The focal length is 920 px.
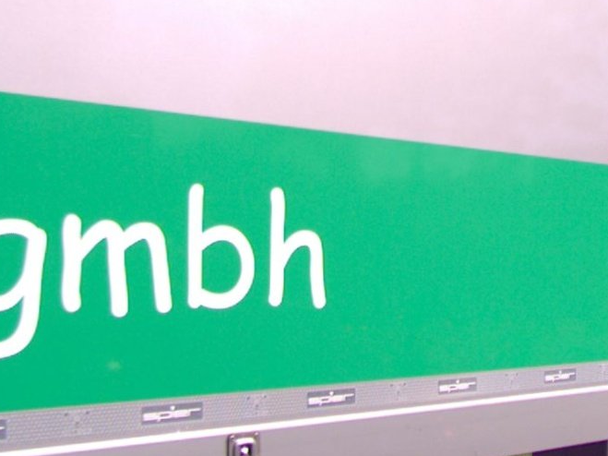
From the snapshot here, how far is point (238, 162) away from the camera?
155 cm

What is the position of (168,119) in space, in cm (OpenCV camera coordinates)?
(-21, -16, 151)

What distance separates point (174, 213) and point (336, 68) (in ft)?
1.22

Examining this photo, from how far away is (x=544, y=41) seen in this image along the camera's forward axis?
1.89 meters

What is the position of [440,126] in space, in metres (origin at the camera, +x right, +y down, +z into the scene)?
(0.27, -0.19, 1.76)

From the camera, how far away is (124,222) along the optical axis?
5.07 ft

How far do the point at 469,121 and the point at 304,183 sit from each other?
0.41 m

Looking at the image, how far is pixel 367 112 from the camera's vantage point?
1646mm

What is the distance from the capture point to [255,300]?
1.99 meters

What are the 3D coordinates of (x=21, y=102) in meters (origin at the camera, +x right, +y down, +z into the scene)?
(-0.40, -0.17, 1.43)

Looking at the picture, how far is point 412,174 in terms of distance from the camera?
193 centimetres

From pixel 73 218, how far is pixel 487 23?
3.39ft

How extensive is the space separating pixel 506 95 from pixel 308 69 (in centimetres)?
64

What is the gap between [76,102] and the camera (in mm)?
1464

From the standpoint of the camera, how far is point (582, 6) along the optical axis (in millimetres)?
2056

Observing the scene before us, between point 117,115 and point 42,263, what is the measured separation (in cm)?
25

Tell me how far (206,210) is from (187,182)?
0.25ft

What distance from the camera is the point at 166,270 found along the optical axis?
60.7 inches
